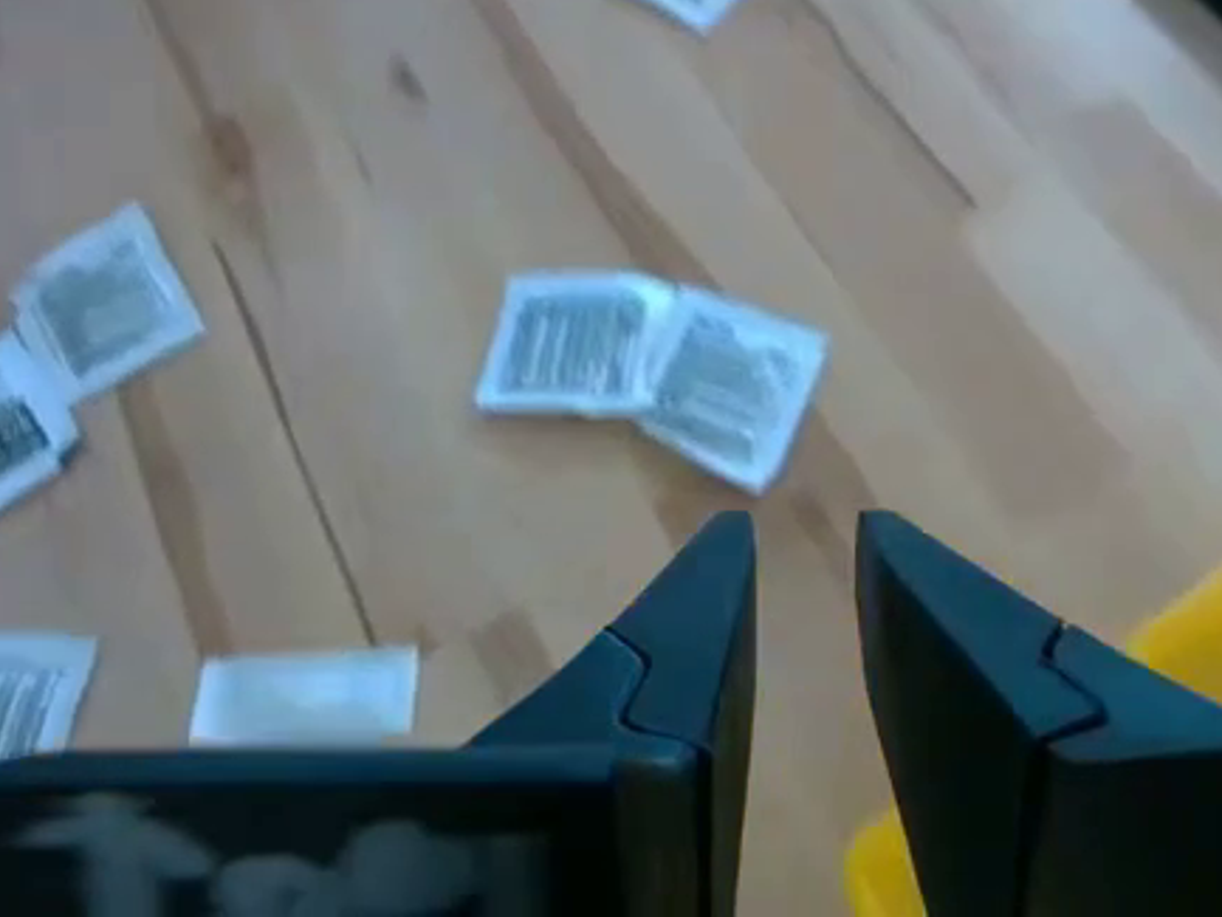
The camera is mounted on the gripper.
narrower than 3.9 centimetres, the white square packet at pixel column 105, row 311? (yes/no)
no
